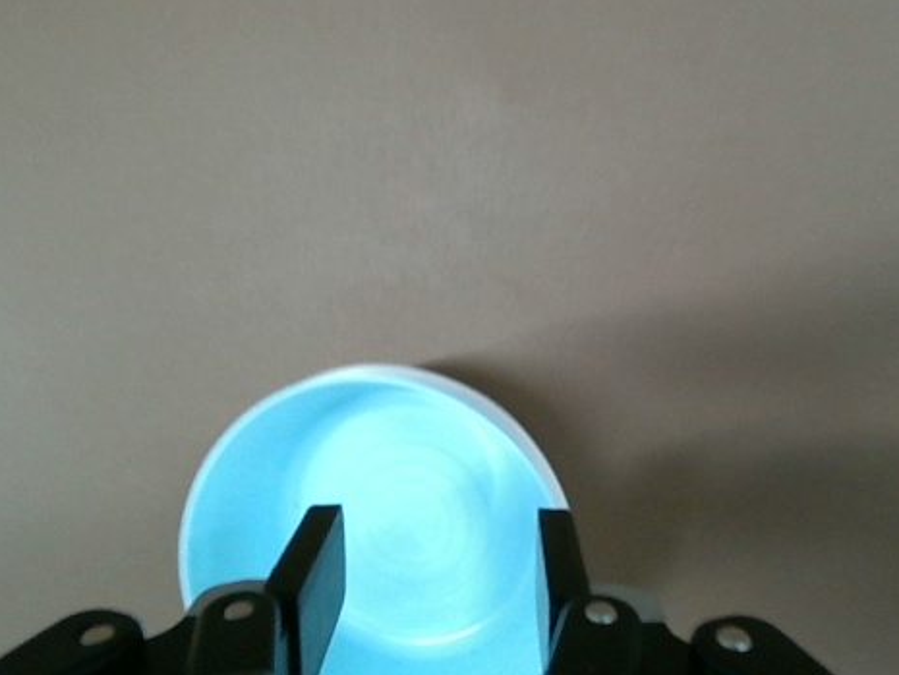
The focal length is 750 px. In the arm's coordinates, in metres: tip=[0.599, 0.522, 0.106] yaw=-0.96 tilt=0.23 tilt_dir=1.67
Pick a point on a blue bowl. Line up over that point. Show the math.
Blue bowl: pixel (437, 478)
Spot straight below the gripper: (504, 462)
Offset right in the image: about -0.023 m
Offset up in the image: about -0.006 m
Image right, in the arm's axes = (cos(yaw), sin(yaw)) = (cos(-0.96), sin(-0.96)) = (0.574, -0.819)
Image up, in the arm's axes = (-sin(yaw), cos(yaw)) = (0.819, 0.574)
Move = offset right * image right + offset up * image up = -0.023 * (0.574, -0.819) + (-0.006) * (0.819, 0.574) = (-0.018, 0.015) m
Goal = tip + move = (0.599, 0.522) + (-0.018, 0.015) = (0.581, 0.537) m
Distance to move = sqrt((-0.018)^2 + 0.015^2) = 0.023 m
Lined up before the move (within 0.02 m)? 0.023 >= 0.02, so no
